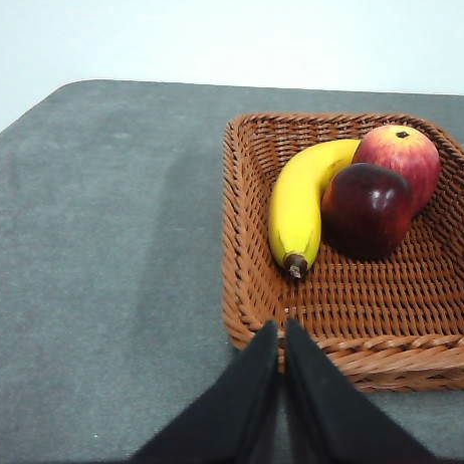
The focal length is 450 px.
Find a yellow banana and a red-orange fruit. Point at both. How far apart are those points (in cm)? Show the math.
Yellow banana: pixel (299, 198), depth ≈ 32.1 cm
Red-orange fruit: pixel (399, 155), depth ≈ 33.7 cm
Difference in the image plane ≈ 8.1 cm
Depth difference = 33.7 - 32.1 = 1.6 cm
Distance = √(difference in the image plane² + depth difference²) = √(8.1² + 1.6²) = 8.3 cm
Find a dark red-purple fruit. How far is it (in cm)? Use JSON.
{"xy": [367, 210], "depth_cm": 29.8}
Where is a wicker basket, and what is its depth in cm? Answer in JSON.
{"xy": [254, 282], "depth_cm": 24.0}
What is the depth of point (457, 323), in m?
0.28
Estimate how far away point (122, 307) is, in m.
0.29
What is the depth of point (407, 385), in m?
0.24
